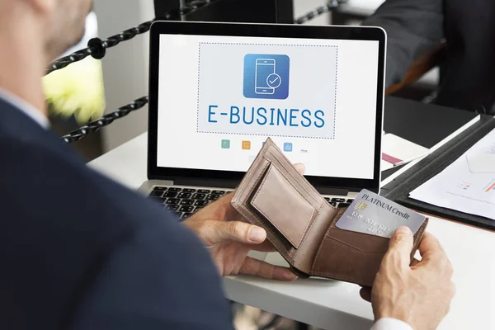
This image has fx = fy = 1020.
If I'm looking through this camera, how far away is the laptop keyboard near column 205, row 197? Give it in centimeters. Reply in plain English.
The scene depth at the laptop keyboard near column 205, row 197 is 133.2 cm.
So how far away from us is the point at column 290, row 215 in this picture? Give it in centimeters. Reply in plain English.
Relative to the camera, the point at column 290, row 215 sits at a depth of 118.0 cm.
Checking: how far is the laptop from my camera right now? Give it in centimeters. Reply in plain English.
The camera sees the laptop at a depth of 133.3 cm.
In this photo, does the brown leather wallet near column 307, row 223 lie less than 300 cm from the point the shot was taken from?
yes
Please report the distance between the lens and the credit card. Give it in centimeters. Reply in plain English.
The estimated depth of the credit card from the camera is 119.3 cm.
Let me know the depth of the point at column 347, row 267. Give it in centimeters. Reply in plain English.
Judging by eye, the point at column 347, row 267 is 116.6 cm from the camera.
